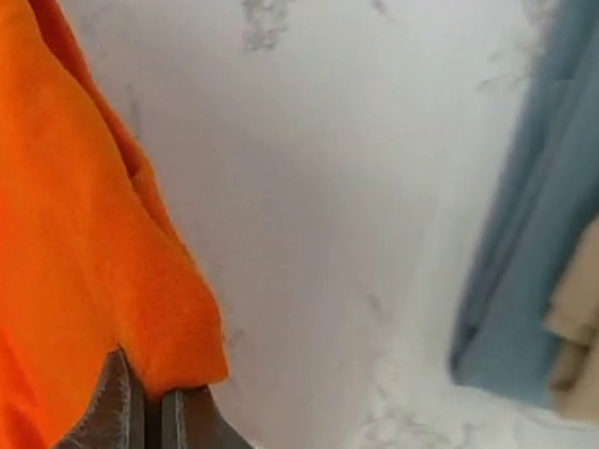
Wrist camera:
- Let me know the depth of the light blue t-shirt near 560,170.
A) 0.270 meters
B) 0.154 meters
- A)
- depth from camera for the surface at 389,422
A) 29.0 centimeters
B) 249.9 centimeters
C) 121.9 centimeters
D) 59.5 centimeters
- A)
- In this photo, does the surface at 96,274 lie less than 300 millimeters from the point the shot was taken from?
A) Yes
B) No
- A)
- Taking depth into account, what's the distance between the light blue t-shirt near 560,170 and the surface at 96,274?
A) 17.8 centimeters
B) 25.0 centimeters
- A)
